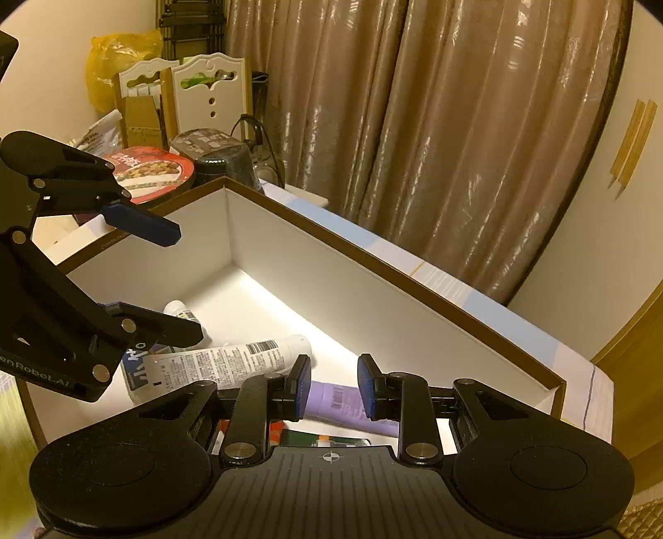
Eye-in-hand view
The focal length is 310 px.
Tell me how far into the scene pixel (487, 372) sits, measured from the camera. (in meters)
about 0.194 meters
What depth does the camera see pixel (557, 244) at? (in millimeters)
about 839 millimeters
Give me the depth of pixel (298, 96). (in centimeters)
about 127.7 centimeters
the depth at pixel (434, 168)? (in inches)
about 45.9 inches
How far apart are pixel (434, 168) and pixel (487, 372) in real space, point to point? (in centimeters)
about 116.1 centimeters
